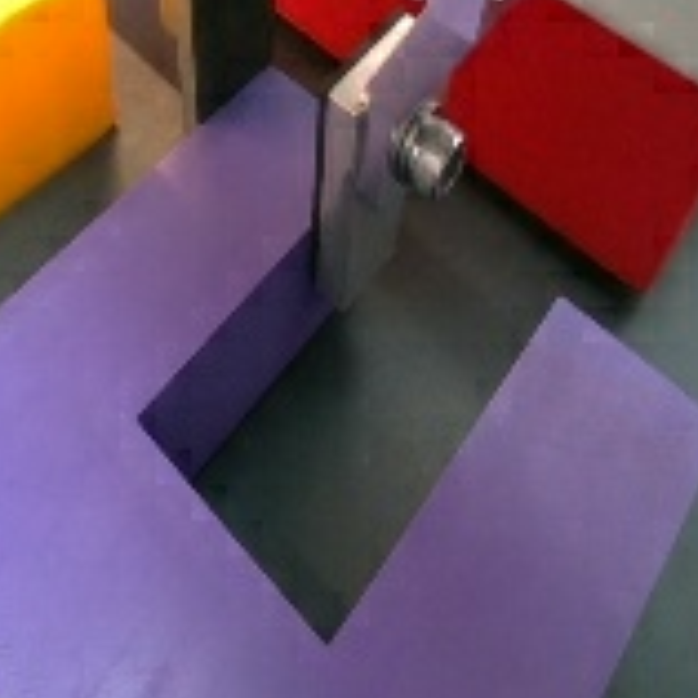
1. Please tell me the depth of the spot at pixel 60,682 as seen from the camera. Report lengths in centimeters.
9.6
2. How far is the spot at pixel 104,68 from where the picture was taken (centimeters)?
16.6
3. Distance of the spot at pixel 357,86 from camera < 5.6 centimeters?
nope
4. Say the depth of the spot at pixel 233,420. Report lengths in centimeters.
15.1
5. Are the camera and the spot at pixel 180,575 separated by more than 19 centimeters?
nope
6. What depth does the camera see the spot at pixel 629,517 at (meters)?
0.123
